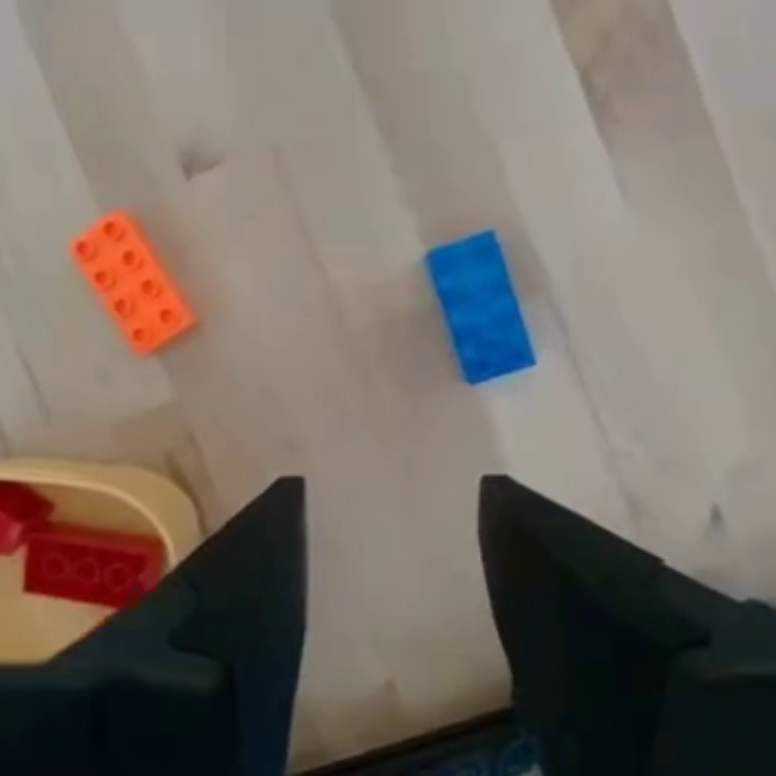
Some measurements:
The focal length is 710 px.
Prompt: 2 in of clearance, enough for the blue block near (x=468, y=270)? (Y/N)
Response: Y

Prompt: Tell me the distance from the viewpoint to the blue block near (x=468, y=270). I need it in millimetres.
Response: Somewhere near 320 mm.

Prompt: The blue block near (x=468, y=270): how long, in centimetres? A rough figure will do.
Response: I'd put the blue block near (x=468, y=270) at 6 cm.

